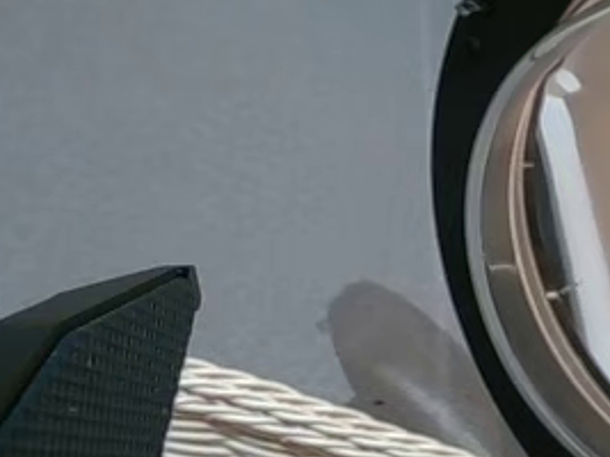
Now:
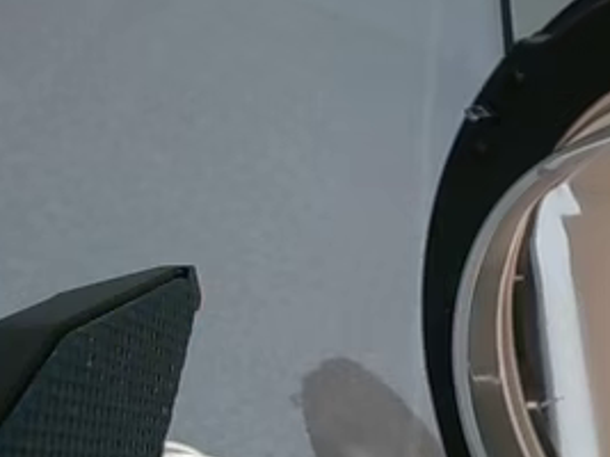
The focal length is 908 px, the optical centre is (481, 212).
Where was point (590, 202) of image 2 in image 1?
[590, 77]
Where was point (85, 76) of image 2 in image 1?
[74, 27]
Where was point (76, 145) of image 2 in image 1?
[74, 96]
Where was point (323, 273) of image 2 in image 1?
[336, 199]
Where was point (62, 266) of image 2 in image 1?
[75, 216]
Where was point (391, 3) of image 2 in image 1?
out of view
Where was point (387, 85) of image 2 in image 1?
[381, 7]
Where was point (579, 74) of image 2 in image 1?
out of view
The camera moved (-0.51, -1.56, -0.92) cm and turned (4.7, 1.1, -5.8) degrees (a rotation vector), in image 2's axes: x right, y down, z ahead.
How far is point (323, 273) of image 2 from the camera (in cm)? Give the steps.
Same point in image 1: (336, 199)
Lens distortion: small
Without the rotation = (336, 199) rotated by (-4.7, -1.1, 5.8) degrees = (316, 258)
Disparity in y = 258 − 273 = -15 px
Pixels from centre = 258 − 212 = 46 px
Depth = (focal length × move down − pixels from centre × move ahead) ÷ disparity = (908 × (-1.56) − 46 × (-0.92)) ÷ (-15) = (-1416.48 − (-42.32)) ÷ (-15) = -1374.16 ÷ (-15) = 91.6 cm
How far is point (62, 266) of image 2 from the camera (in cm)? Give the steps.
Same point in image 1: (75, 216)
Lens distortion: small
Without the rotation = (75, 216) rotated by (-4.7, -1.1, 5.8) degrees = (51, 248)
Disparity in y = 248 − 266 = -18 px
Pixels from centre = 248 − 212 = 36 px
Depth = (focal length × move down − pixels from centre × move ahead) ÷ disparity = (908 × (-1.56) − 36 × (-0.92)) ÷ (-18) = (-1416.48 − (-33.12)) ÷ (-18) = -1383.36 ÷ (-18) = 76.9 cm
